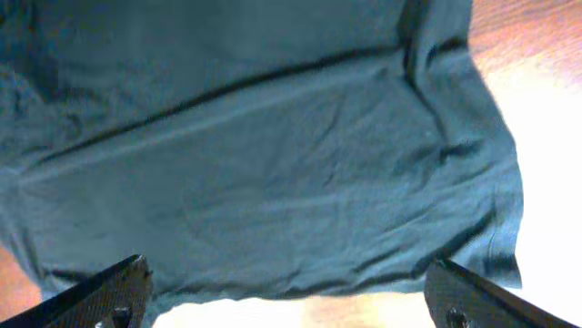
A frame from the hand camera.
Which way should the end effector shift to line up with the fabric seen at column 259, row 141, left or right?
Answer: left
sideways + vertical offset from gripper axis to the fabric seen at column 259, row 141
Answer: 3.3 cm left, 4.1 cm down
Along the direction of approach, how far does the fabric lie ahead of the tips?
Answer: around 23.0 cm
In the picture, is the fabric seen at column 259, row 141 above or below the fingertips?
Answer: above
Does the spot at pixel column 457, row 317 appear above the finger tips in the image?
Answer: no
